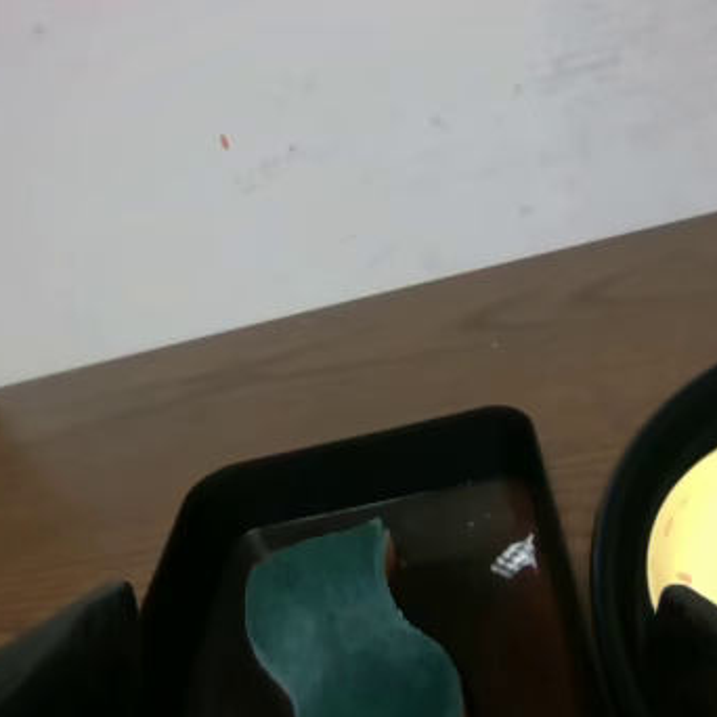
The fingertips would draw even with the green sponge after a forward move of 11.1 cm.
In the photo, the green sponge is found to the left of the gripper.
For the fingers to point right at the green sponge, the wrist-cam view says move down.
